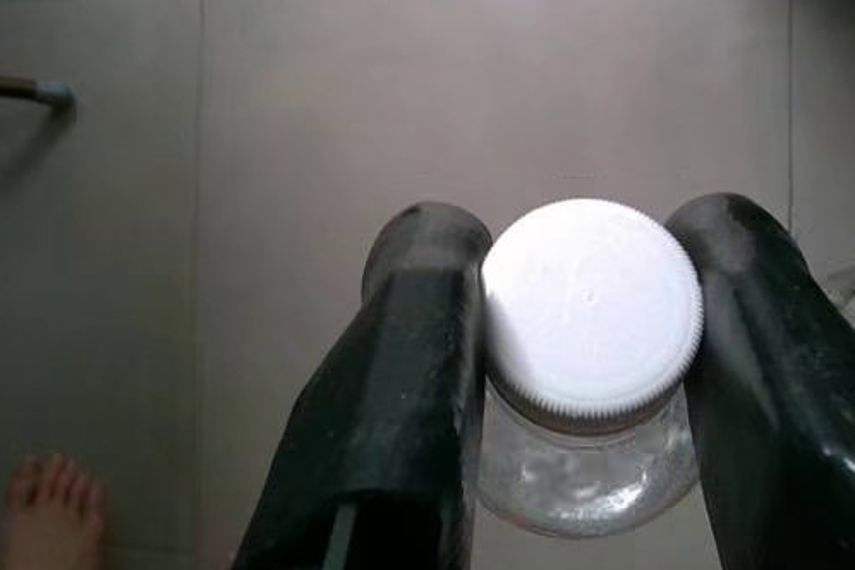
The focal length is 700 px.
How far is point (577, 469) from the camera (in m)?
0.093
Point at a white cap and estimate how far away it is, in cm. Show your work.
Pixel: (591, 287)
Opposite edges: (585, 200), (602, 426)
Size in the image = sqrt((602 - 585)^2 + (426 - 200)^2) = 227 px
Real size: about 2.8 cm
Depth = focal length * real size / size in the image = 700 * 2.8 / 227 = 8.6 cm
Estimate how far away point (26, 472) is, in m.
0.684
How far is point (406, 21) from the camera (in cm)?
68.3
